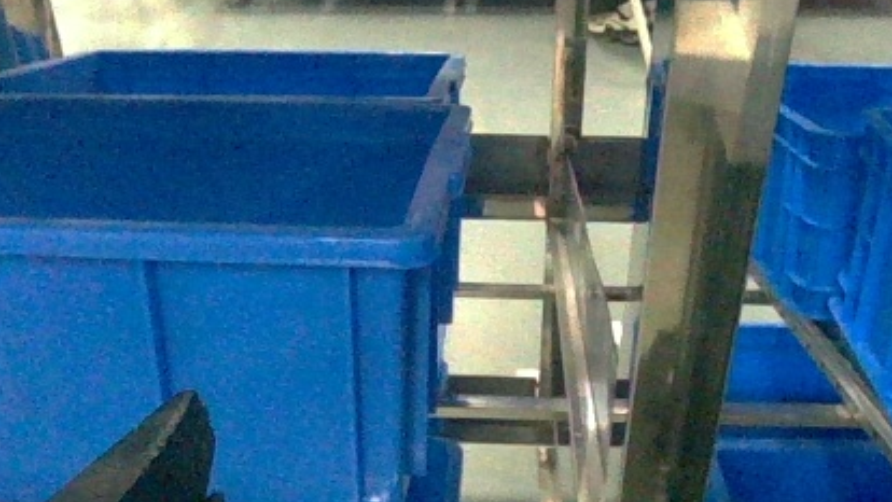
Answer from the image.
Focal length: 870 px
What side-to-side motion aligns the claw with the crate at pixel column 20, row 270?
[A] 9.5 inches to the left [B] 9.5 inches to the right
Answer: [A] 9.5 inches to the left
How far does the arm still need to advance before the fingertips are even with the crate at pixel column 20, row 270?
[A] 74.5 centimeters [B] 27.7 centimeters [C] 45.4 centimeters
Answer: [B] 27.7 centimeters
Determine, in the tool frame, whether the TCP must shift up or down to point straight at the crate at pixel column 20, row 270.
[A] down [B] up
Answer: [A] down
